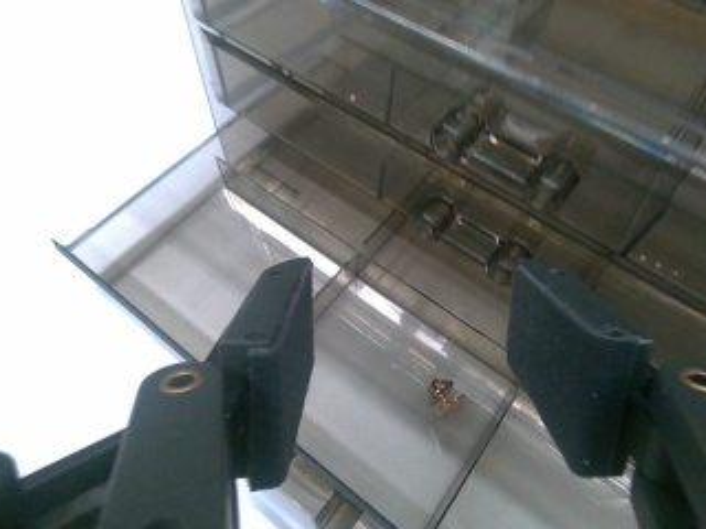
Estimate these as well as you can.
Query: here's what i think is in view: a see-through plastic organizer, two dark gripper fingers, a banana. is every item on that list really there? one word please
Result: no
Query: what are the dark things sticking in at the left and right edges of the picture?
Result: they're the two fingers of a gripper.
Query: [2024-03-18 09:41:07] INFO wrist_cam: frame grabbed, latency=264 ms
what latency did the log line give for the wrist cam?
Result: the log line gives a latency of 264 ms.
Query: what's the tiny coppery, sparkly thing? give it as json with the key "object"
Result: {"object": "a small piece of jewelry, maybe an earring"}
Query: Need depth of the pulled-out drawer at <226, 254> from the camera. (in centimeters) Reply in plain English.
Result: From where the picture was taken, the pulled-out drawer at <226, 254> is about 19.2 centimetres away.
